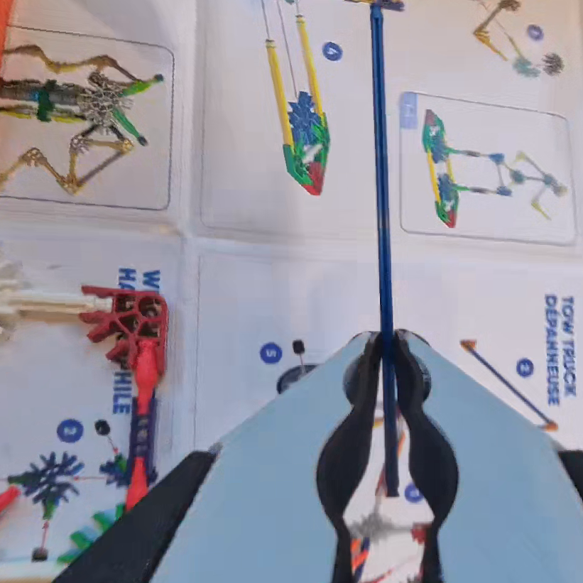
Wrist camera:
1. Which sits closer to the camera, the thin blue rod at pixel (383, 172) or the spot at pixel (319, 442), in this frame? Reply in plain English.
Of the spot at pixel (319, 442) and the thin blue rod at pixel (383, 172), the one nearer the lens is the spot at pixel (319, 442).
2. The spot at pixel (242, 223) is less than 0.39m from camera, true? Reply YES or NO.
YES
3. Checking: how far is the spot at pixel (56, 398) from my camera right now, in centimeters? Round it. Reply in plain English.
The distance from the camera to the spot at pixel (56, 398) is 18cm.
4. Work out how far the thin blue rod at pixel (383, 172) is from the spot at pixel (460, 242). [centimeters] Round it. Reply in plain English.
The spot at pixel (460, 242) lies at a distance from the thin blue rod at pixel (383, 172) of about 5cm.
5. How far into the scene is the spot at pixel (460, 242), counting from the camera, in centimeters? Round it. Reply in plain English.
Along the camera's viewing axis, the spot at pixel (460, 242) is 20cm out.
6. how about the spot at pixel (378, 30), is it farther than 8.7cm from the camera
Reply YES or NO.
YES
